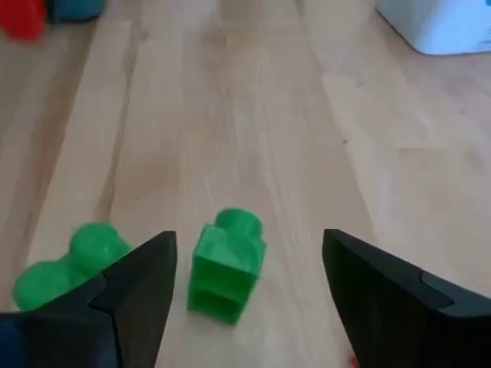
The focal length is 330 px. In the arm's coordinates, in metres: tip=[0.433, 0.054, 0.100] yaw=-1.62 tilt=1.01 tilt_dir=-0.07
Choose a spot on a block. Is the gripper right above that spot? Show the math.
Block: at (230, 248)
Spot straight below the gripper: (232, 322)
Error right in the picture ≈ -0.004 m
Error up in the picture ≈ 0.020 m
Picture right, in the arm's axes = (cos(yaw), sin(yaw)) = (cos(-1.62), sin(-1.62)) = (-0.049, -0.999)
Picture up, in the arm's axes = (-sin(yaw), cos(yaw)) = (0.999, -0.049)
Move = error right × picture right + error up × picture up = -0.004 × (-0.049, -0.999) + 0.020 × (0.999, -0.049) = (0.020, 0.003) m
Target = tip + move = (0.433, 0.054) + (0.020, 0.003) = (0.453, 0.057) m
Distance to move = √(0.020² + 0.003²) = 0.02022 m
Lined up (within 0.02 m)? 0.02022 ≥ 0.02, so no
